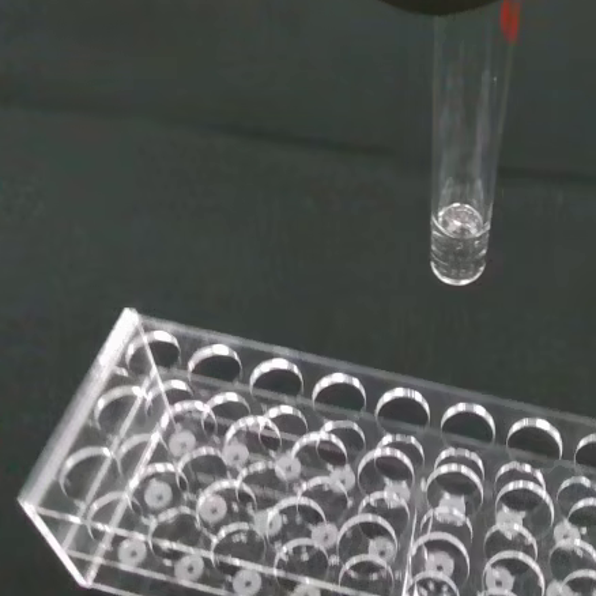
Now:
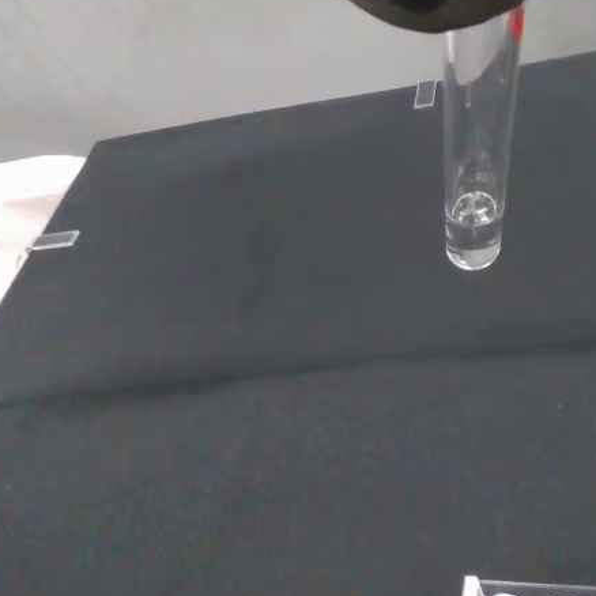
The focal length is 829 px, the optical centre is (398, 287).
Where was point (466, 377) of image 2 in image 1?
[222, 156]
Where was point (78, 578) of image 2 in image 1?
out of view
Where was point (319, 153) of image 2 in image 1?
out of view
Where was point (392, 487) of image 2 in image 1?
[107, 242]
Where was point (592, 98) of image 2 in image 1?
out of view
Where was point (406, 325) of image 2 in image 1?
[177, 93]
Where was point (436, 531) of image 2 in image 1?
[138, 290]
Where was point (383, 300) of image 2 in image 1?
[161, 63]
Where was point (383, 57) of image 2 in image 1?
out of view
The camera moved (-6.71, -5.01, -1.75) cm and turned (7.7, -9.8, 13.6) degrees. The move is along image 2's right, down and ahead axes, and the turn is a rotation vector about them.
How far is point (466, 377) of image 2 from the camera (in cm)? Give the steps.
In image 1: (222, 156)
Lens distortion: small
Without the rotation = (222, 156) rotated by (-7.7, 9.8, -13.6) degrees = (354, 296)
Parallax in x = 354 − 466 = -112 px
Pixels from centre = 354 − 398 = -44 px
Depth = (focal length × move right − pixels from centre × move ahead) / parallax = (829 × (-6.71) − (-44) × (-1.75)) / (-112) = (-5562.59 − 77) / (-112) = -5639.59 / (-112) = 50.4 cm
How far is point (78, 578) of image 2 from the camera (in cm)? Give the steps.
In image 1: out of view, so can't triangulate
Estimated depth ≈ 47.7 cm
